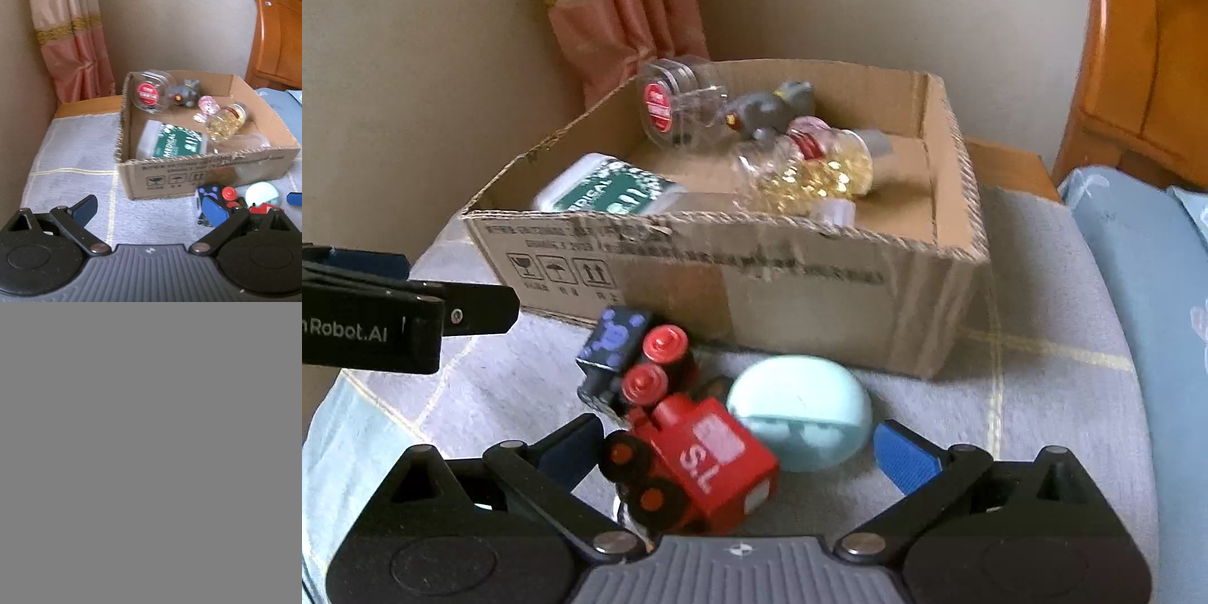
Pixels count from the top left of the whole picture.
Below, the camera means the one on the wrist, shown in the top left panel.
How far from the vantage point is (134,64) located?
82.5 cm

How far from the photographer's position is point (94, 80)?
0.61 metres

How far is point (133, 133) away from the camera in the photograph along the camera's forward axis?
28.7 cm

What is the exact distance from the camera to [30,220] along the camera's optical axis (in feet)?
0.22

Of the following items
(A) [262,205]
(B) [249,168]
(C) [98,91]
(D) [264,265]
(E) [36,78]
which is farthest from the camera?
(C) [98,91]

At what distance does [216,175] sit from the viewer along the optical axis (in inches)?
7.67

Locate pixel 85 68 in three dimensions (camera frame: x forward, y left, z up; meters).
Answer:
(0.533, 0.231, 0.293)

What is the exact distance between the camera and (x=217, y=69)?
83.0 centimetres

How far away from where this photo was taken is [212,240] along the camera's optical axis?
0.202ft

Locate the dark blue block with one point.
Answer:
(210, 192)

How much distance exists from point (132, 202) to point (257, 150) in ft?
0.55

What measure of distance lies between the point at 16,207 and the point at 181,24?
3.273 feet

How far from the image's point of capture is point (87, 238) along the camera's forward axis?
6.3cm

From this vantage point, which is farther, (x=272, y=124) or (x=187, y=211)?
(x=272, y=124)

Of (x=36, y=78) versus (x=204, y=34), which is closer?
(x=36, y=78)

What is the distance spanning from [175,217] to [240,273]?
16.9 cm

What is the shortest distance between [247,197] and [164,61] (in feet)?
2.66

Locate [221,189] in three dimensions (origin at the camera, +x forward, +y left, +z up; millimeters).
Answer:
(201, -88, -47)
